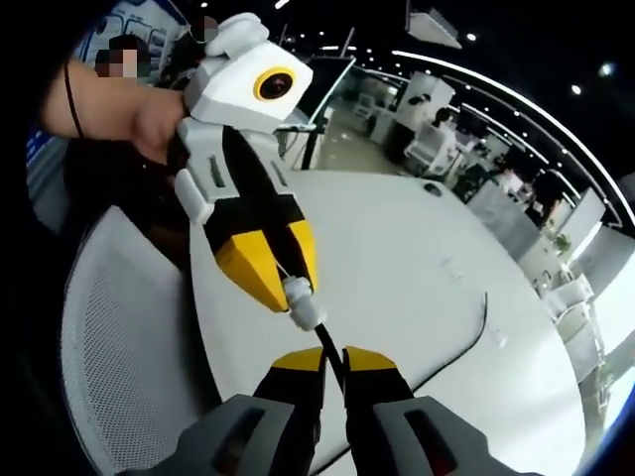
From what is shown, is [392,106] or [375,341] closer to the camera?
[375,341]

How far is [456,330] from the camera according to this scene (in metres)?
0.374

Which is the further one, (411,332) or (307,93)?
(307,93)

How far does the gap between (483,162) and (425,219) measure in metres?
3.778

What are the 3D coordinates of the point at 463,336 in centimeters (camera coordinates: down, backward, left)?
(20.1, -36.7, -30.6)

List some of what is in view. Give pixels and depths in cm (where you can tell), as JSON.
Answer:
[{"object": "gland", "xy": [303, 303], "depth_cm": 11.3}, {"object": "white mesh chair", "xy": [129, 327]}, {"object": "cable", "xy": [330, 349]}]

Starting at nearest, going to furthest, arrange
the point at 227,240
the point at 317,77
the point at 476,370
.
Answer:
the point at 227,240
the point at 476,370
the point at 317,77

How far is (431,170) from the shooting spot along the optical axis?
93.24 inches

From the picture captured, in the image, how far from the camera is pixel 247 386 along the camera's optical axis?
0.220 meters

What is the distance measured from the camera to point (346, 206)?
56.4cm

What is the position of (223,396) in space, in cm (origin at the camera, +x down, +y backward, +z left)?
(19.5, -19.8, 13.5)

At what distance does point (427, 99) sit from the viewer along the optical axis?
256.3 centimetres

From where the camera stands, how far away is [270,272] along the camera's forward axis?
4.23 inches

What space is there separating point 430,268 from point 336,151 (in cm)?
276.2

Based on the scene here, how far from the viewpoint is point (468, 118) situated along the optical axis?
98.61 inches

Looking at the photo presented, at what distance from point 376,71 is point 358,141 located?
249.5cm

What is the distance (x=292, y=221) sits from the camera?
0.131m

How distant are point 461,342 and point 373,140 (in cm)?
415.3
